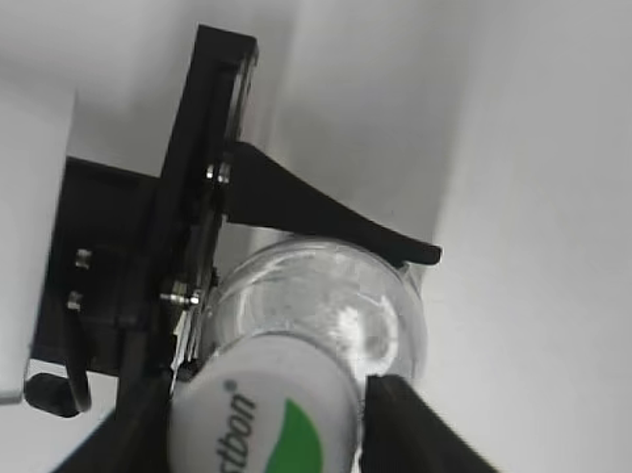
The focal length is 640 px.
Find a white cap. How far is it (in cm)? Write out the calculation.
Location: (263, 430)
Endpoints: (168, 436), (358, 436)
Span in the image = 358 - 168 = 190 px
True span ~ 3.1 cm
Depth = focal length * true span / span in the image = 640 * 3.1 / 190 = 10.4 cm
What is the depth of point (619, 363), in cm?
25.7
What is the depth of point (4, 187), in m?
0.12
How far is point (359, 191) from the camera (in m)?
0.26
